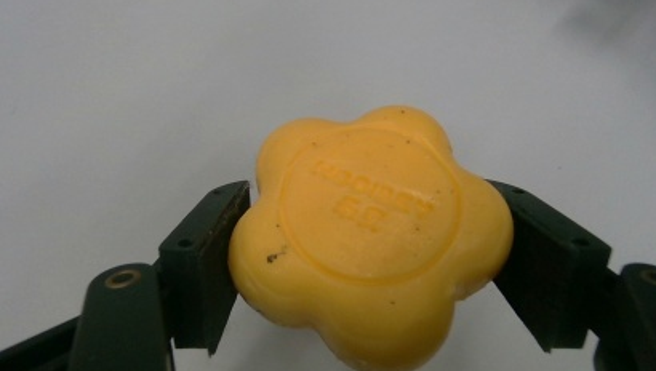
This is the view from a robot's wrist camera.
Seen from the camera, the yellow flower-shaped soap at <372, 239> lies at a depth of 7 centimeters.
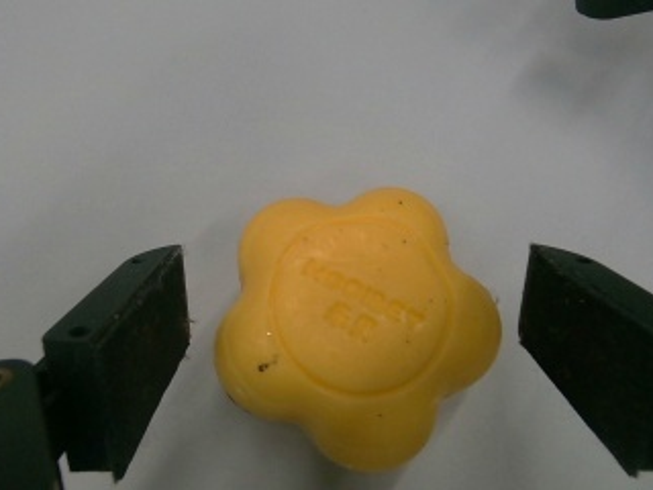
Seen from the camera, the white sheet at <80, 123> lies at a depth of 15 centimeters.
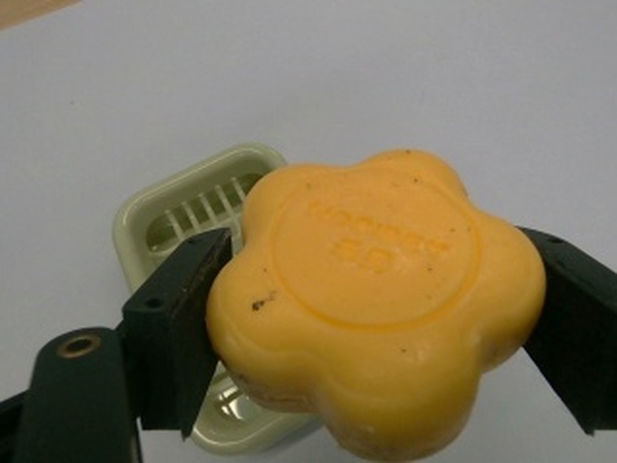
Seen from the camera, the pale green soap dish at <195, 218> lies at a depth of 20 centimeters.
